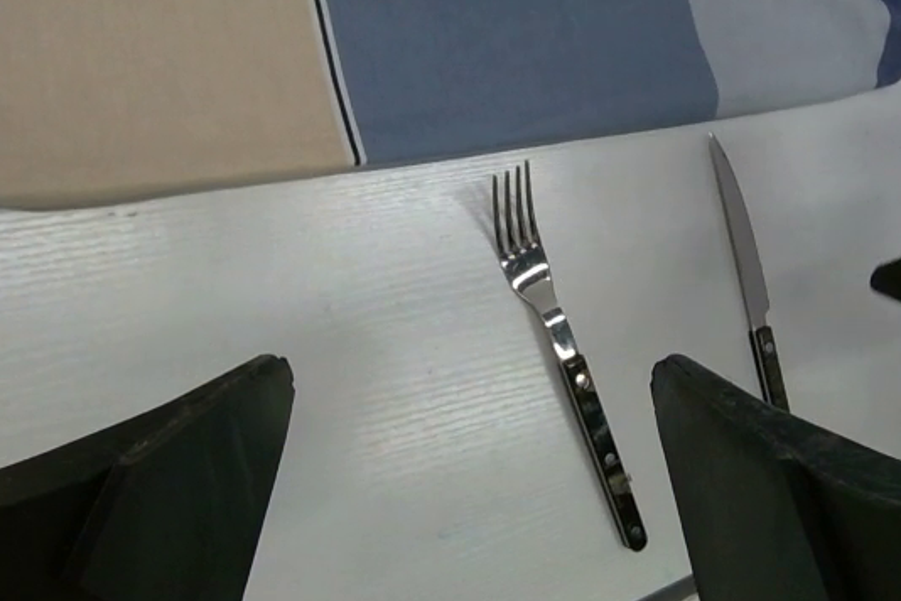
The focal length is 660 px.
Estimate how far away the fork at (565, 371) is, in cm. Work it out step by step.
Physical size ≈ 17.5 cm
Endpoints: (503, 177), (606, 499)
Size in pixels = √((606 - 503)² + (499 - 177)²) = 338 px
Distance = focal length × physical size / size in pixels = 660 × 17.5 / 338 = 34.2 cm
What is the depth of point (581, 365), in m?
0.333
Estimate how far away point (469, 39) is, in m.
0.307
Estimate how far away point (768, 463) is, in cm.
8.8
